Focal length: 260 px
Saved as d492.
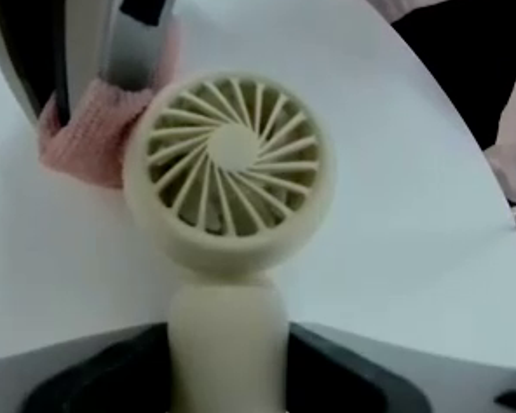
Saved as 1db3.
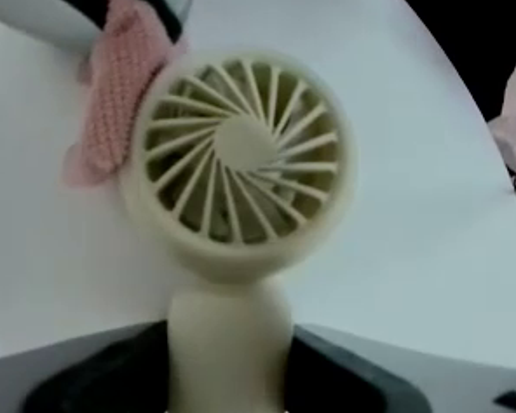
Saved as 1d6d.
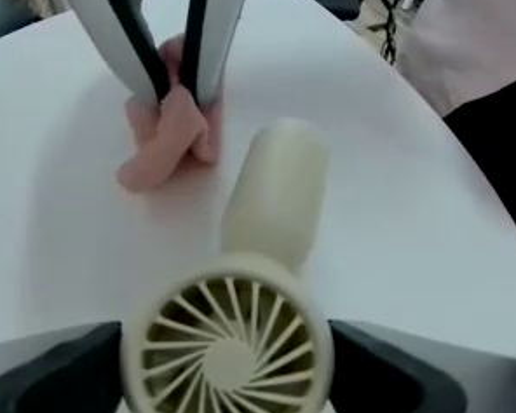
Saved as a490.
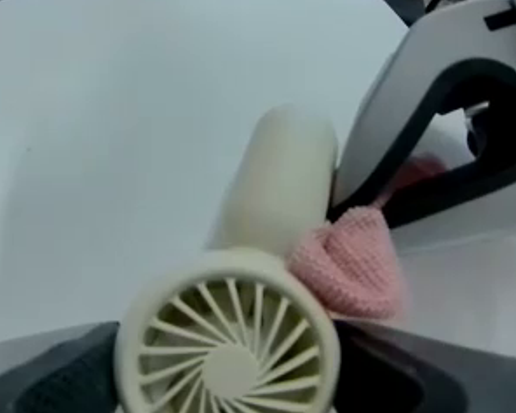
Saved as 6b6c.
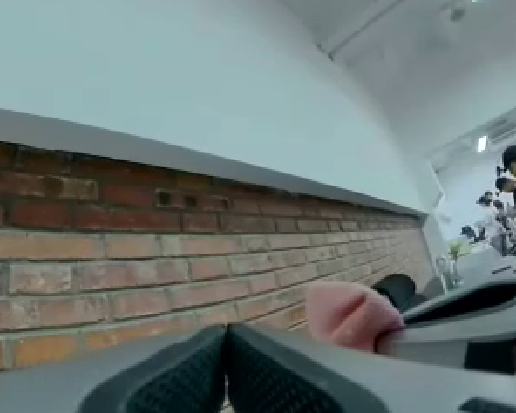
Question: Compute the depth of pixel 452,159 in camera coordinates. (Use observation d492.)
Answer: Approximately 156 mm

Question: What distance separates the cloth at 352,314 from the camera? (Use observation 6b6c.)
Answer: Approximately 143 mm

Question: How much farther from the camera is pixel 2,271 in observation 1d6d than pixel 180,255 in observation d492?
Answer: 29 mm

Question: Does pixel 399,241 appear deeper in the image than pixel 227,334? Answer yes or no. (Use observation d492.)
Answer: Yes

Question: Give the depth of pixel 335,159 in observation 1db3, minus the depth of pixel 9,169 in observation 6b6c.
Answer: -274 mm

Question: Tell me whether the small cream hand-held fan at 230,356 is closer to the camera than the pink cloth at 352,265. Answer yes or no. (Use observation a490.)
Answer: Yes

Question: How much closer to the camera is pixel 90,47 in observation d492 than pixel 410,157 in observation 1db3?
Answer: 76 mm

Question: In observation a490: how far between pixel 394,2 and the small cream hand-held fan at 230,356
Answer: Approximately 1263 mm

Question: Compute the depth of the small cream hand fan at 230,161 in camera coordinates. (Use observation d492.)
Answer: Approximately 76 mm

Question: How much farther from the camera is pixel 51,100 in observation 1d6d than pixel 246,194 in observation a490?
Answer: 62 mm

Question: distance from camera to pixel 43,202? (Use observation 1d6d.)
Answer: Approximately 124 mm

